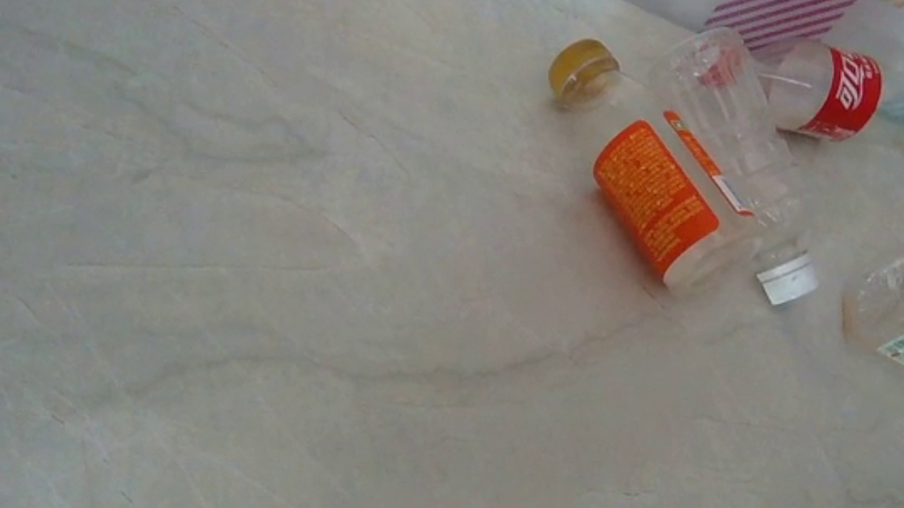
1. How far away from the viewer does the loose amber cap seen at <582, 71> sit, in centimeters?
38.1 cm.
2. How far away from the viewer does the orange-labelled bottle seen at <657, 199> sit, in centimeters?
33.8 cm.
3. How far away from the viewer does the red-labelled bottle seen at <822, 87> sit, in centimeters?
44.4 cm.
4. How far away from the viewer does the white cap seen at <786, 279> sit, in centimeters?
38.0 cm.
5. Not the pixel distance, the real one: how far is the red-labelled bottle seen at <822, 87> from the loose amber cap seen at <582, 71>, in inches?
7.1 in.
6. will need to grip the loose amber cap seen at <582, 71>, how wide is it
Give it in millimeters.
41 mm.
